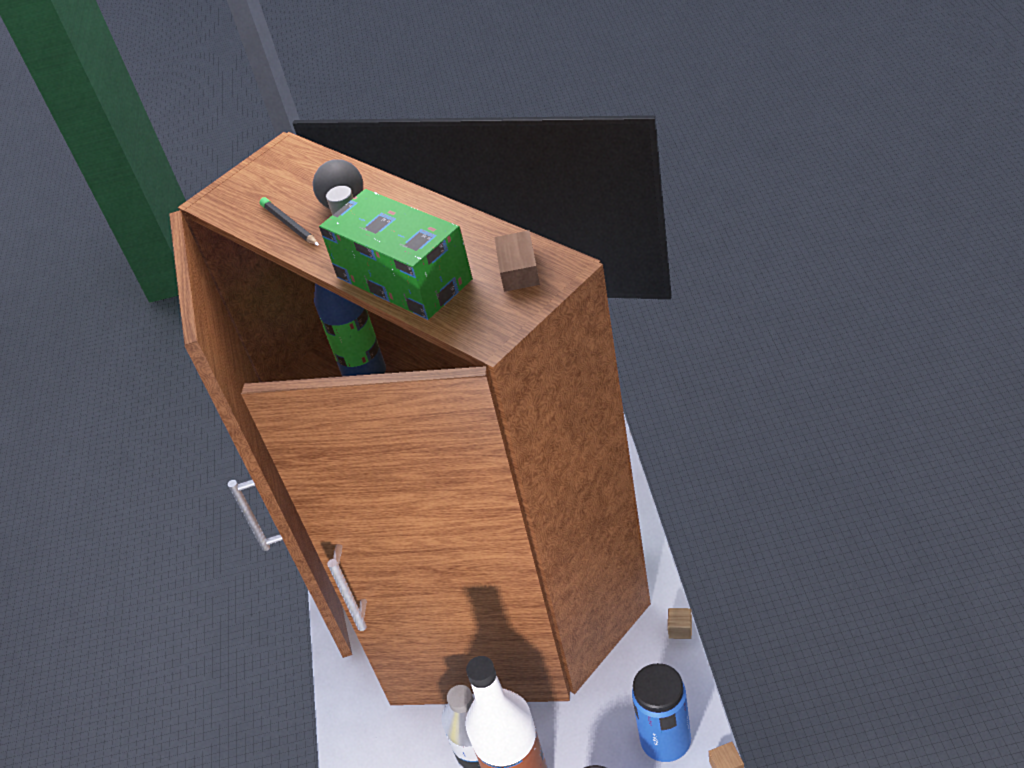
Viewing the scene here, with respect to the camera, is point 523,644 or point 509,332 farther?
point 523,644

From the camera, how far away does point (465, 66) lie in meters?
4.240

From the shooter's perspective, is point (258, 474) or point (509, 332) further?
point (258, 474)

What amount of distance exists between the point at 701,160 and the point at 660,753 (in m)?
2.491

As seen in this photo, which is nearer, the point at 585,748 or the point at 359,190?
the point at 359,190

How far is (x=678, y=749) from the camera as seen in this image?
144.7 centimetres

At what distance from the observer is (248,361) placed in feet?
5.085

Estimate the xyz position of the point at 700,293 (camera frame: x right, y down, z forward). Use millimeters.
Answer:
(516, -248, 3210)

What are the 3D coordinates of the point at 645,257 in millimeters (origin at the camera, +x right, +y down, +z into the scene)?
(208, -197, 1827)

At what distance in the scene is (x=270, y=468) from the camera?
144.0cm

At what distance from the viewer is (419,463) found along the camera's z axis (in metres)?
1.208

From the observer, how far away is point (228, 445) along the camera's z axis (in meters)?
3.103

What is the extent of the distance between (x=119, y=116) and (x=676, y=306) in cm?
162.7

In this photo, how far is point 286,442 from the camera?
1.197m

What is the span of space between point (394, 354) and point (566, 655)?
18.20 inches

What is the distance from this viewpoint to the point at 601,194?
1756 mm

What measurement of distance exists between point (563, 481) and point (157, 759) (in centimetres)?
158.9

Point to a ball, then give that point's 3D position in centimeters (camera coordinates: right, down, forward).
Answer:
(336, 178), at (-19.3, -22.6, 128.8)
